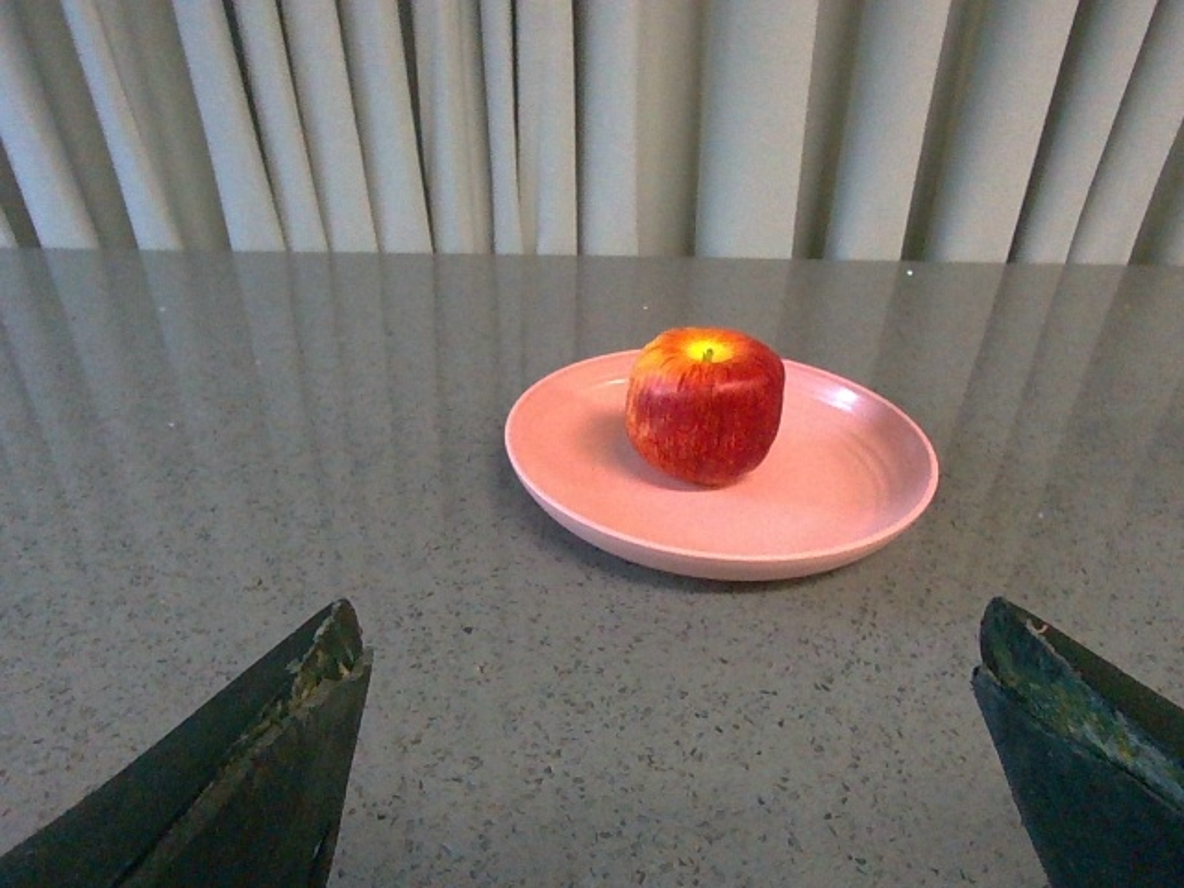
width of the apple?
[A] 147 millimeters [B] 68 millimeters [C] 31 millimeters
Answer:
[B] 68 millimeters
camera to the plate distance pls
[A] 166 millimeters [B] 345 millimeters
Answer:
[B] 345 millimeters
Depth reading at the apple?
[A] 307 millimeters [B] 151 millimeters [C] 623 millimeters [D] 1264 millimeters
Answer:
[A] 307 millimeters
